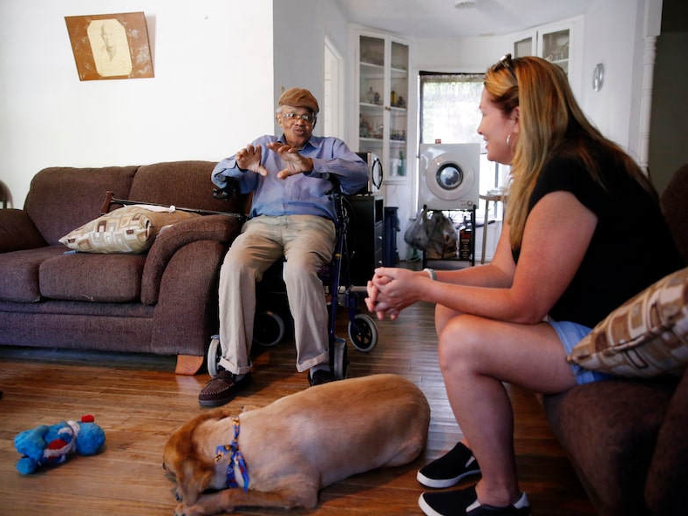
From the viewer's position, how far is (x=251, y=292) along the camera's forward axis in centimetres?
217

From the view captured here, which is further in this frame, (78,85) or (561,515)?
(78,85)

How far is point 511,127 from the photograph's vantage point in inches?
49.3

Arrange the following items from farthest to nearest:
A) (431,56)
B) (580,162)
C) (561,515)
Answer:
(431,56), (561,515), (580,162)

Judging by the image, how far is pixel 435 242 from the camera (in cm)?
573

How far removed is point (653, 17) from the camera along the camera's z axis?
3.54m

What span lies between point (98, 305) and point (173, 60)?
179cm

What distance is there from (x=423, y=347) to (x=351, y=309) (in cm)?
53

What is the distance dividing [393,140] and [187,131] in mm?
3208

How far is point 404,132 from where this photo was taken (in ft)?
20.7

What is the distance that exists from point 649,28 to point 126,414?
3.97 m

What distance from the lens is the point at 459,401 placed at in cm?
113

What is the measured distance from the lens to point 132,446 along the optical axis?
1.64 metres

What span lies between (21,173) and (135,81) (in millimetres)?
1106

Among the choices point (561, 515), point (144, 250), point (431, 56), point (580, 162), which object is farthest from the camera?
point (431, 56)

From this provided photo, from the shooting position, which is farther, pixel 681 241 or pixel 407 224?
pixel 407 224

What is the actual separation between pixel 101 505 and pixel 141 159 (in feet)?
8.78

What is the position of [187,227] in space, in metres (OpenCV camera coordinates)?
(-0.72, -0.14, 2.41)

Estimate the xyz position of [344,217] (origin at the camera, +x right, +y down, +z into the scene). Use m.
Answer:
(0.00, -0.19, 2.38)

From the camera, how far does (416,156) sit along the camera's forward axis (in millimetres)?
6467

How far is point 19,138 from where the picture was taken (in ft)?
12.1

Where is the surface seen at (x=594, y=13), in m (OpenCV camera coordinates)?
(2.46, -2.40, 5.07)

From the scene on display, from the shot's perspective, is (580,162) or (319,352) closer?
(580,162)
